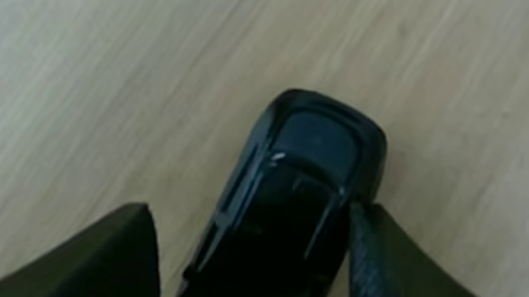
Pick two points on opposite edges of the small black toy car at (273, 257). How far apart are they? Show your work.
Actual size ≈ 2.7 cm
Edges: (209, 226), (331, 285)
Apparent size = sqrt((331 - 209)^2 + (285 - 226)^2) = 136 px
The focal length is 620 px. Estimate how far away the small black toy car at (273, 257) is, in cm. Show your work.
Distance from the camera = focal length * actual size / apparent size = 620 * 2.7 / 136 = 12.3 cm
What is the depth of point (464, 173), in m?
0.136
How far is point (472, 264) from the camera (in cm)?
13.4
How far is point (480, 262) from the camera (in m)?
0.134
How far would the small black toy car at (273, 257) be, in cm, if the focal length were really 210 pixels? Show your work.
Distance from the camera = focal length * actual size / apparent size = 210 * 2.7 / 136 = 4.2 cm
